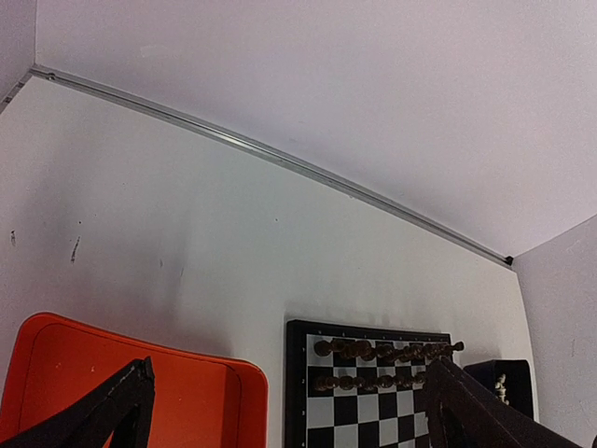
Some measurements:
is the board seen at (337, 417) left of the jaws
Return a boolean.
false
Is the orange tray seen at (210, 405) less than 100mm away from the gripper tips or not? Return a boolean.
false
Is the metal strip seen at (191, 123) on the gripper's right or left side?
left
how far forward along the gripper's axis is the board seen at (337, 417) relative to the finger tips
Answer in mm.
101mm
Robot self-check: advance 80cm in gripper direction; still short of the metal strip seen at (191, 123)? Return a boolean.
false
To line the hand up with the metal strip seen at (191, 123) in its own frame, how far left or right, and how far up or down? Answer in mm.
left by 129mm and up by 34mm
